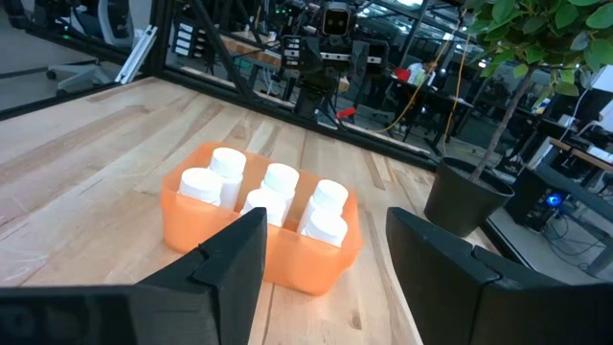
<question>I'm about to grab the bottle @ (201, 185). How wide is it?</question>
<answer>Roughly 0.034 metres.</answer>
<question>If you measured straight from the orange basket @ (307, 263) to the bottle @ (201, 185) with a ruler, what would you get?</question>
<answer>roughly 0.112 metres</answer>
